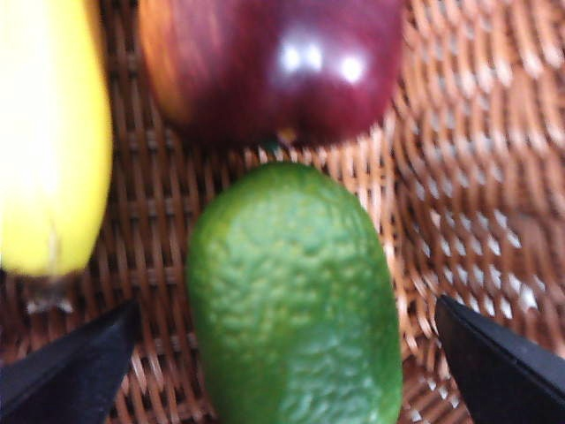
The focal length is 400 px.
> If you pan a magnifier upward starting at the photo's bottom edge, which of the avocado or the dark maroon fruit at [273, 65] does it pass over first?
the avocado
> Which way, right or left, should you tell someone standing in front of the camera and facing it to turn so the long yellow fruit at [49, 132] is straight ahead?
right
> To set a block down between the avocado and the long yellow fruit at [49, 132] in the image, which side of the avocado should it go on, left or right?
left
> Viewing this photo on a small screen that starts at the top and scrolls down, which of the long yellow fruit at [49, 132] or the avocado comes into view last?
the avocado
